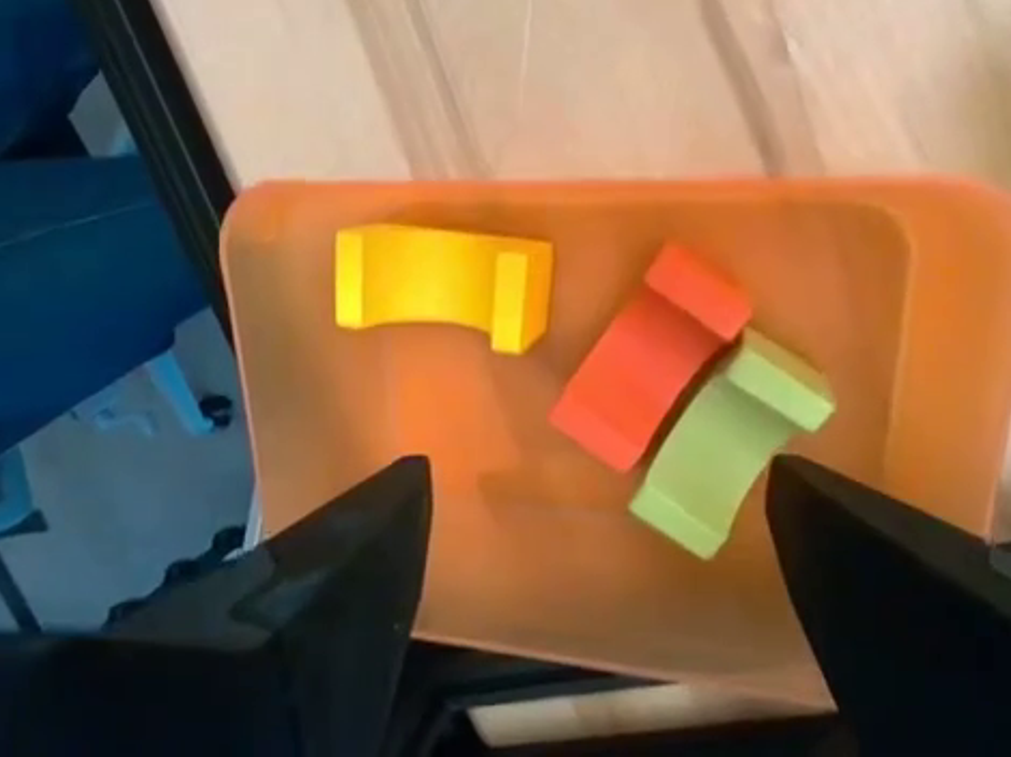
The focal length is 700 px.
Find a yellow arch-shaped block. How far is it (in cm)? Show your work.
Location: (420, 274)
Endpoints: (336, 275), (550, 300)
Apparent size = sqrt((550 - 336)^2 + (300 - 275)^2) = 215 px
Physical size: about 6.4 cm
Depth = focal length * physical size / apparent size = 700 * 6.4 / 215 = 20.8 cm
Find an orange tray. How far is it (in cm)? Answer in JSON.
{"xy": [883, 265], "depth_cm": 20.0}
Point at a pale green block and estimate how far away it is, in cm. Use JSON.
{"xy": [730, 433], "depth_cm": 20.4}
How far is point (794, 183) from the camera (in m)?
0.192
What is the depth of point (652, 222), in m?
0.214
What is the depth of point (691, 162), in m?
0.206
